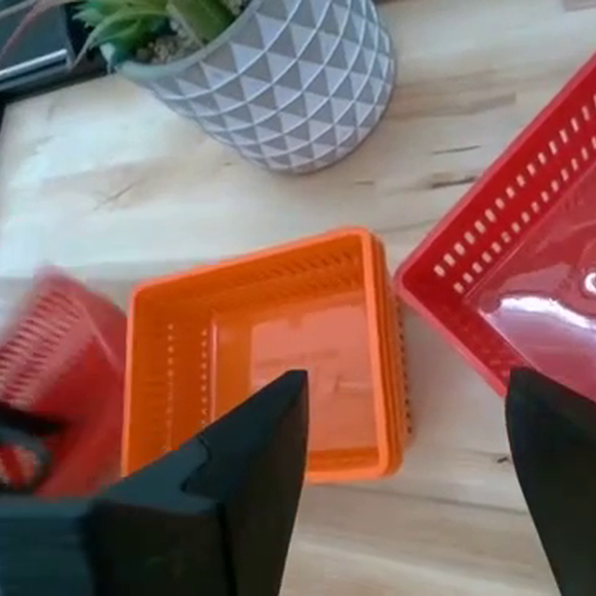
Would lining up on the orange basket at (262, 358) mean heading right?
Nope.
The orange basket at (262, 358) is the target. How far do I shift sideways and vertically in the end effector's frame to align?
Left by 0.070 m, then down by 0.102 m.
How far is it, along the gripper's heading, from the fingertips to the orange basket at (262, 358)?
0.217 m.
